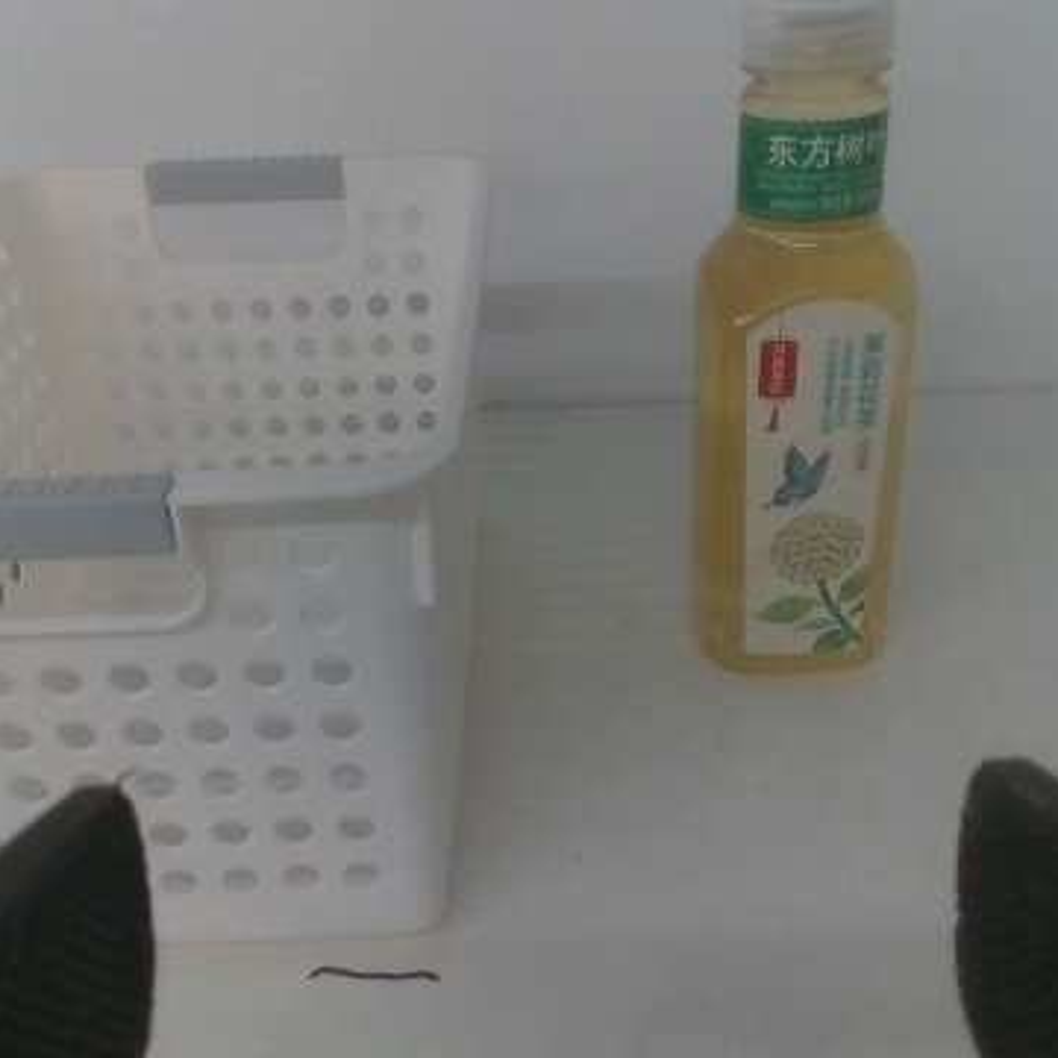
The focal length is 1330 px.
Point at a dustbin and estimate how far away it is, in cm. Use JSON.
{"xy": [307, 442], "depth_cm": 53.5}
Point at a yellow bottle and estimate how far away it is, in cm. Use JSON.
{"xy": [812, 351], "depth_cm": 37.4}
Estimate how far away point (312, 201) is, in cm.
48.7
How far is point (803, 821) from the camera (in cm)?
37.6
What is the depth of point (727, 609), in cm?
42.5
